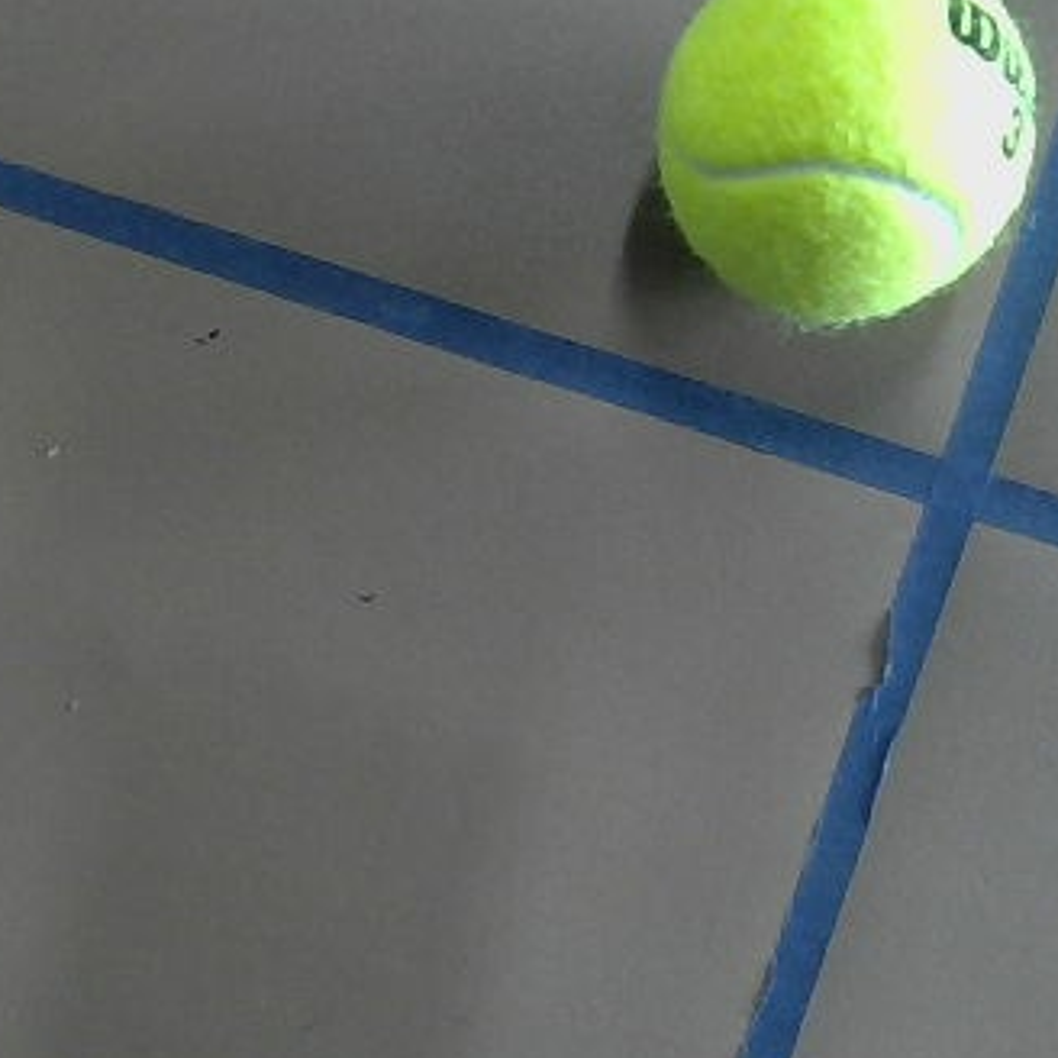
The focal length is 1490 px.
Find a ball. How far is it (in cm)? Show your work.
Location: (846, 133)
Edges: (674, 218), (1016, 31)
Apparent size = sqrt((1016 - 674)^2 + (218 - 31)^2) = 390 px
Physical size: about 6.6 cm
Depth = focal length * physical size / apparent size = 1490 * 6.6 / 390 = 25.2 cm
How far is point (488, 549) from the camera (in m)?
0.316
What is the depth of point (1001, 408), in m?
0.308
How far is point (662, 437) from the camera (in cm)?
31.3
